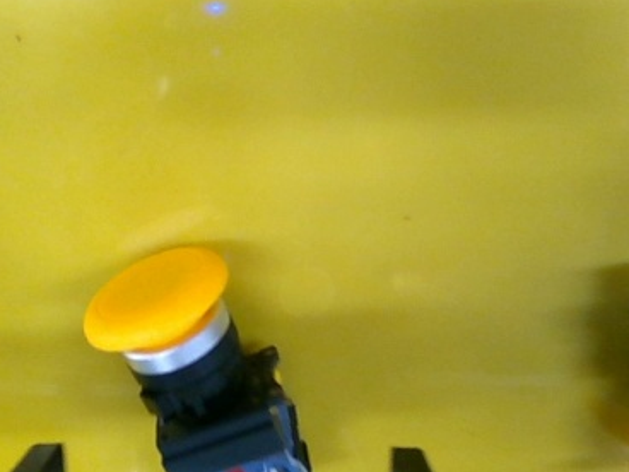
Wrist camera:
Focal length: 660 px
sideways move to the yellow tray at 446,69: 0.055m to the right
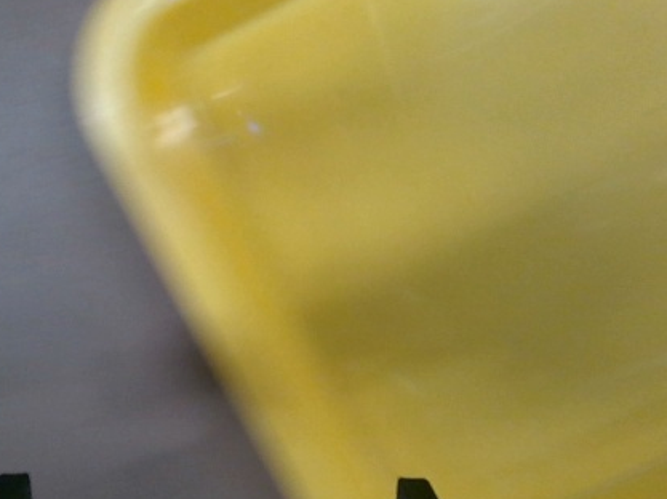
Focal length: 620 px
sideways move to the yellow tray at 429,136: 0.068m to the right
